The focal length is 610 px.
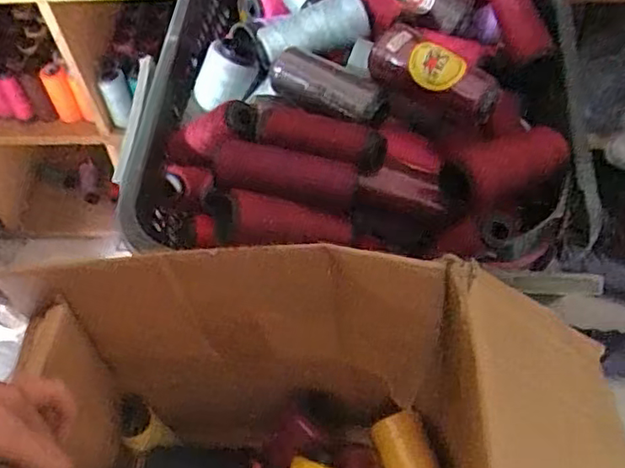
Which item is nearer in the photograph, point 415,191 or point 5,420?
point 5,420

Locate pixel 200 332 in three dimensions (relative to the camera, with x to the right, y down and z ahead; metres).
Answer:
(-0.084, 0.074, 0.462)

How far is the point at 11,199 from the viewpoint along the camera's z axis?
142.1 centimetres

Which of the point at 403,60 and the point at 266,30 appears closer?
the point at 403,60

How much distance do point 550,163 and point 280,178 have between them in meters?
0.216

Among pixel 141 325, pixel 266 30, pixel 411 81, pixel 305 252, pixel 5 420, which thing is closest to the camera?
pixel 5 420

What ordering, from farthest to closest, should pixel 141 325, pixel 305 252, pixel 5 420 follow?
pixel 141 325 > pixel 305 252 > pixel 5 420

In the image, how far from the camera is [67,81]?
3.690 ft

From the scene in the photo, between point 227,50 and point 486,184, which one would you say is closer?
point 486,184

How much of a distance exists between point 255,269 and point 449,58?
0.246 meters

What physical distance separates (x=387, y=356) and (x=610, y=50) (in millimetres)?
781

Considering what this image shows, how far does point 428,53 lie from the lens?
0.499 meters

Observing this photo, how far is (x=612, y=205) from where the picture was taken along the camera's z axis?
1.188 metres

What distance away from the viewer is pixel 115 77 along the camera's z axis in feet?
3.641

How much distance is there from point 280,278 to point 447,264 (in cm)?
11.1

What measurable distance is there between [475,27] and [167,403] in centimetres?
50.1

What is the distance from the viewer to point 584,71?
1.001 m

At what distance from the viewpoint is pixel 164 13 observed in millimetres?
1092

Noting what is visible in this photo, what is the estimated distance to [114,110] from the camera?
1.141 m

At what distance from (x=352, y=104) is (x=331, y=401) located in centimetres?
27.0

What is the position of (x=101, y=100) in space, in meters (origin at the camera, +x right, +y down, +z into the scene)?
(-0.394, -0.249, 1.141)

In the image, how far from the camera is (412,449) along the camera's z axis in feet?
1.743

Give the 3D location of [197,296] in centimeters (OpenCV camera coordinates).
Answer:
(-8.0, 4.3, 42.3)
